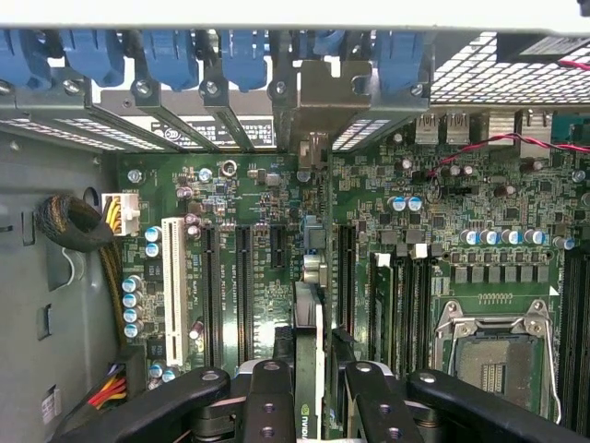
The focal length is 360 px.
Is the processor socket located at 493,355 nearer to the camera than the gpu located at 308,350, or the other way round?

gpu

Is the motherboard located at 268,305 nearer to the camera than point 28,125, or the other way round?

point 28,125

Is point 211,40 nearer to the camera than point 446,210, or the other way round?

point 211,40

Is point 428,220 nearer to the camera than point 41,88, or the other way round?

point 41,88

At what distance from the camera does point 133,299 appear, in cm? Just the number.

21.3

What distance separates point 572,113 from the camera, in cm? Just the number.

19.7

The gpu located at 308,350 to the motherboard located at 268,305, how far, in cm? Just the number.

9.1

